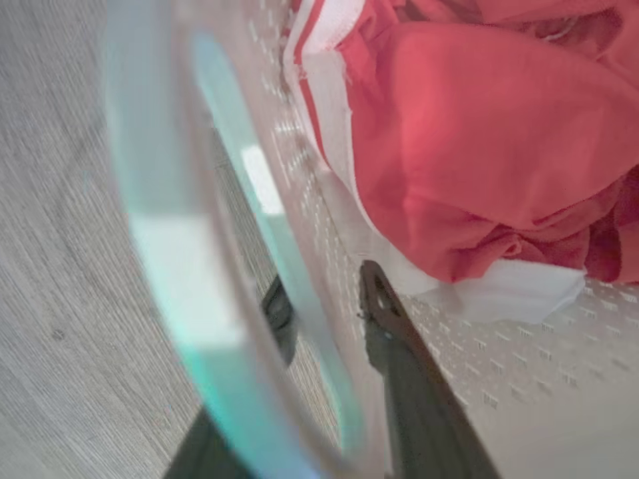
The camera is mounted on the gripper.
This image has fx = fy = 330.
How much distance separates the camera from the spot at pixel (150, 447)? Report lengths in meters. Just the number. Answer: 0.307
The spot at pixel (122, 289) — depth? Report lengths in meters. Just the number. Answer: 0.249
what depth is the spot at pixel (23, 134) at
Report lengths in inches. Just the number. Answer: 8.3
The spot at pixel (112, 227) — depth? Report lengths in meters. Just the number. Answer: 0.233
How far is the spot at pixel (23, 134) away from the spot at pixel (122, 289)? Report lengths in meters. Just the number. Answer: 0.119
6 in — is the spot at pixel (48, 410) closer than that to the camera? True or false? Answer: false
